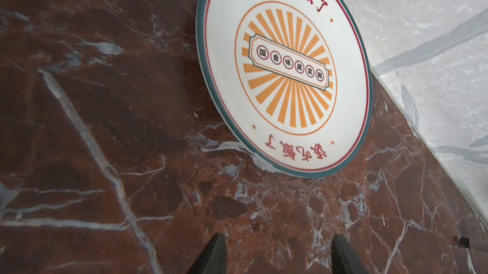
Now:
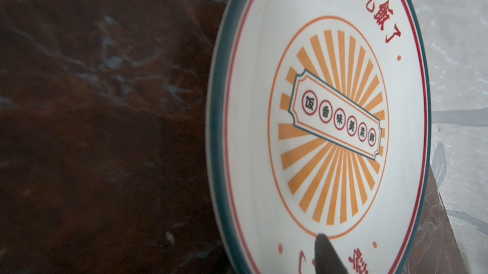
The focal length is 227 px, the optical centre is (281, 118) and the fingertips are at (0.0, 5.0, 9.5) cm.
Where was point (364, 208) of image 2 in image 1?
[321, 121]
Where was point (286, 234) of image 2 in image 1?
[258, 122]
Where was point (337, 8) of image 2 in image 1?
out of view
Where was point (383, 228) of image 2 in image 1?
[339, 133]
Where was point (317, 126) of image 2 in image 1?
[271, 66]
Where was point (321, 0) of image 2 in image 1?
out of view
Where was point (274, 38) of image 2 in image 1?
[230, 17]
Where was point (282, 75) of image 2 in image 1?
[240, 37]
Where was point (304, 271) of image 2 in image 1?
[273, 143]
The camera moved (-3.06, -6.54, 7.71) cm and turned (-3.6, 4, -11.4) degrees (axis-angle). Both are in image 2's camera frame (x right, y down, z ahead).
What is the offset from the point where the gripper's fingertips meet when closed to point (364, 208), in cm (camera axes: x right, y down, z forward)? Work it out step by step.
Same point in image 1: (321, 121)
Lens distortion: small
With the camera's turn undone = (321, 121) rotated by (3.6, -4, 11.4) degrees = (305, 113)
Disparity in y = 113 - 208 = -95 px
Pixels from centre = 113 - 118 = -5 px
Depth = (focal length × move down - pixels from centre × move ahead) / disparity = (227 × (-6.54) - (-5) × 7.71) / (-95) = (-1484.58 - (-38.55)) / (-95) = -1446.03 / (-95) = 15.2 cm
Right of the camera ≈ 5.5 cm
Down from the camera ≈ 5.6 cm
From the fingertips = (right, down, depth) - fingertips = (5.5, 5.6, 15.2) - (0.0, 5.0, 9.5) = (5.5, 0.6, 5.7) cm
Between the fingers? no
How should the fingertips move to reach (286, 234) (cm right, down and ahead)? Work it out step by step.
Same point in image 1: (258, 122)
Lens distortion: small
With the camera's turn undone = (258, 122) rotated by (3.6, -4, 11.4) degrees = (243, 102)
Disparity in y = 102 - 234 = -132 px
Pixels from centre = 102 - 118 = -16 px
Depth = (focal length × move down - pixels from centre × move ahead) / disparity = (227 × (-6.54) - (-16) × 7.71) / (-132) = (-1484.58 - (-123.36)) / (-132) = -1361.22 / (-132) = 10.3 cm
Right of the camera ≈ 0.2 cm
Down from the camera ≈ 4.9 cm
From the fingertips = (right, down, depth) - fingertips = (0.2, 4.9, 10.3) - (0.0, 5.0, 9.5) = (0.2, -0.1, 0.8) cm
Between the fingers? maybe
